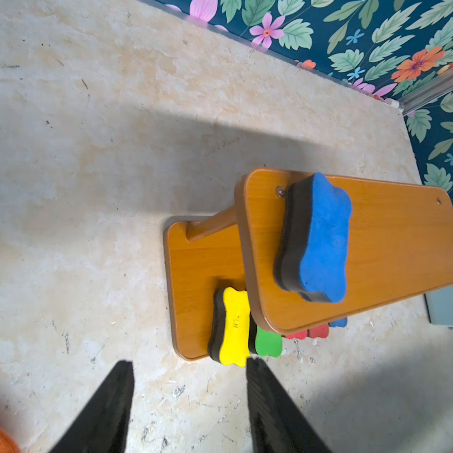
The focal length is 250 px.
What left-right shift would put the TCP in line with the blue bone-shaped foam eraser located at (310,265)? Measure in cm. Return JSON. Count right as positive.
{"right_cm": 6.4}
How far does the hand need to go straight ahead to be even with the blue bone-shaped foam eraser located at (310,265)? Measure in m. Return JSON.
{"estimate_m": 0.053}
